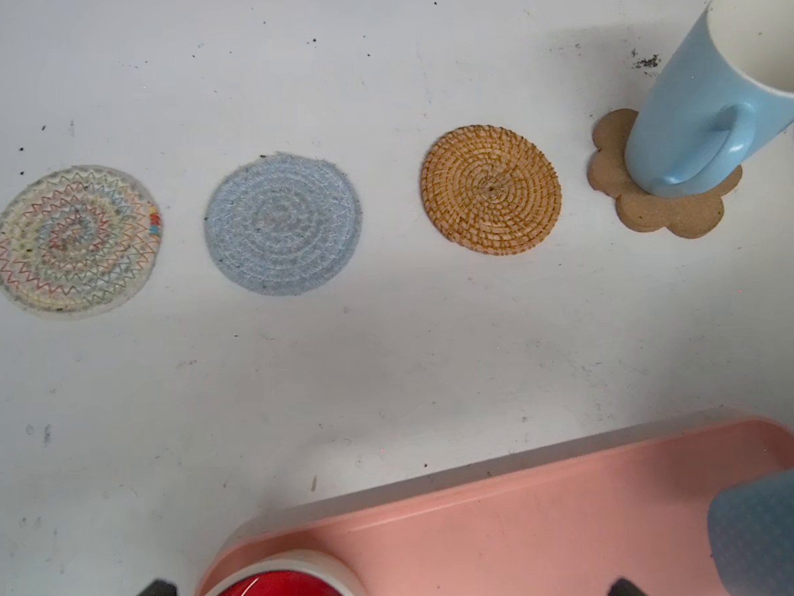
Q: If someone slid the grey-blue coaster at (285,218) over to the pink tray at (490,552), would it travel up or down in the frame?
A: Down.
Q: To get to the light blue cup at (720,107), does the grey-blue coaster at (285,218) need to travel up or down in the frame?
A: Up.
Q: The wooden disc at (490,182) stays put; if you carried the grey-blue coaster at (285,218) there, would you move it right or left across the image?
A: Right.
